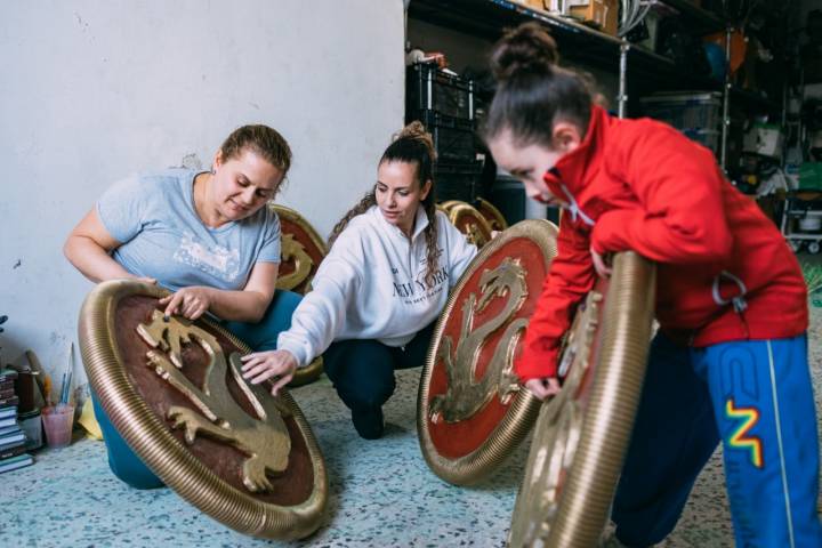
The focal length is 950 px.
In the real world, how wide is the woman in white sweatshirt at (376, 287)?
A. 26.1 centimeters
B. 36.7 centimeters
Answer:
B
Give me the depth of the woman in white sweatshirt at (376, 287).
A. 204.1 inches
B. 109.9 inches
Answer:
B
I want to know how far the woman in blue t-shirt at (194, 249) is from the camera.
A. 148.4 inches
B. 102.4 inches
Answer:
B
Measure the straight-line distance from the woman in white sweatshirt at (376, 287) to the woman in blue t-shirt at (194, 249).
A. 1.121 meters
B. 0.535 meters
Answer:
B
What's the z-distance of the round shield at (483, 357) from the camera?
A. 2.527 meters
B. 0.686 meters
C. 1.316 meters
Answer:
A
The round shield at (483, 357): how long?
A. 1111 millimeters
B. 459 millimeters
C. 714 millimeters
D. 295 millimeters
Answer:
C
